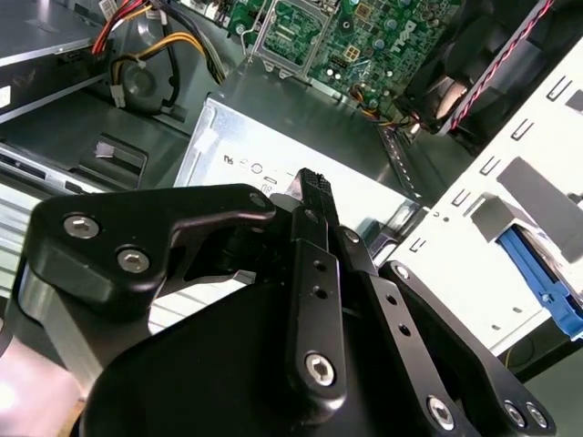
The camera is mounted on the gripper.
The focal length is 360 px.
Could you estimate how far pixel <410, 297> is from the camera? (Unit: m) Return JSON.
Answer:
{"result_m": 0.110}
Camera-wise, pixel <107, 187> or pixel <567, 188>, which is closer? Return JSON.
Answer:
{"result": "pixel <107, 187>"}
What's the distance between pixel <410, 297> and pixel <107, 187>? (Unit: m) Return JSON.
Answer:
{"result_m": 0.190}
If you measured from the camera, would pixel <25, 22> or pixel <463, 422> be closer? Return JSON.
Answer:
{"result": "pixel <463, 422>"}
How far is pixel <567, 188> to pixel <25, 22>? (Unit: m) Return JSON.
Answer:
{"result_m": 0.496}
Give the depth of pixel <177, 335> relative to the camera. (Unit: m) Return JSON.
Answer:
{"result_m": 0.067}
